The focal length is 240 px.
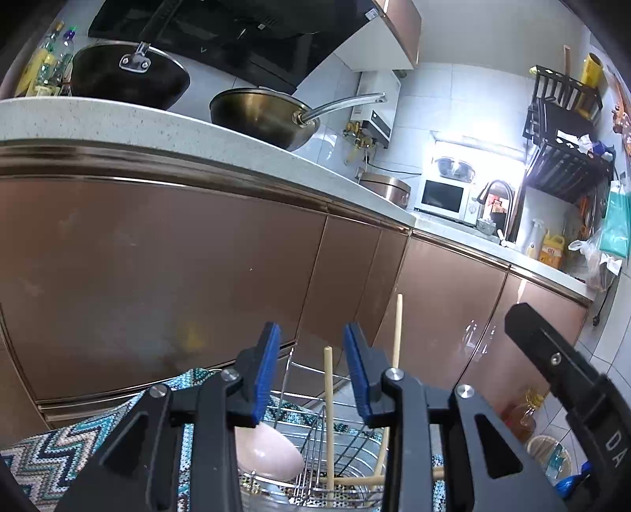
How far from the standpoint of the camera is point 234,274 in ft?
1.150

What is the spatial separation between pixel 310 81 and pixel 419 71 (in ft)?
3.424

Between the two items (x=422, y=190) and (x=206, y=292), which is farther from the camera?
(x=422, y=190)

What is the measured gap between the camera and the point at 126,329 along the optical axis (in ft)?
0.761

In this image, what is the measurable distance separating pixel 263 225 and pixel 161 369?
27.6 cm

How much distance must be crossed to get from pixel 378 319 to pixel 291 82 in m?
1.066

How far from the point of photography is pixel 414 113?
1.342 m

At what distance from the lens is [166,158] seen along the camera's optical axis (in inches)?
8.45

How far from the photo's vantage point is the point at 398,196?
127.5 centimetres

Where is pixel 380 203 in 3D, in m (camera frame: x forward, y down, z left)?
(0.621, -0.166, -0.184)

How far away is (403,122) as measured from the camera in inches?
54.92

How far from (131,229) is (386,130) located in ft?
5.037

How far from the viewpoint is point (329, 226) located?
498 millimetres

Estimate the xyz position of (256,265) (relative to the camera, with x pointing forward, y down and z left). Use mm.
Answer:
(379, 0, 90)

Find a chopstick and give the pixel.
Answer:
(328, 378)

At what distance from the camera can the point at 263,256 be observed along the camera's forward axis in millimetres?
386

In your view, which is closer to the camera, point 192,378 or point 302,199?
point 192,378

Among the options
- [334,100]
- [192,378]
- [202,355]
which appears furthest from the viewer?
[334,100]
